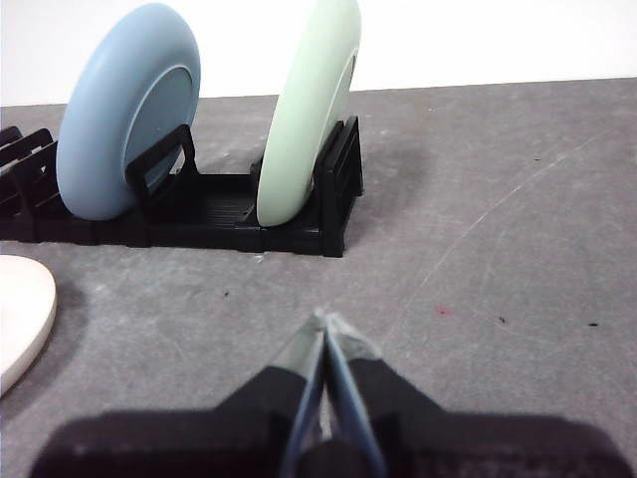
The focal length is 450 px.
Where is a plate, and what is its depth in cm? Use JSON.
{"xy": [135, 92], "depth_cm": 33.5}
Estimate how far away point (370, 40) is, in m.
0.71
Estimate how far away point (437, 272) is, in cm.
33.7
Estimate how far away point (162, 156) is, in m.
0.42
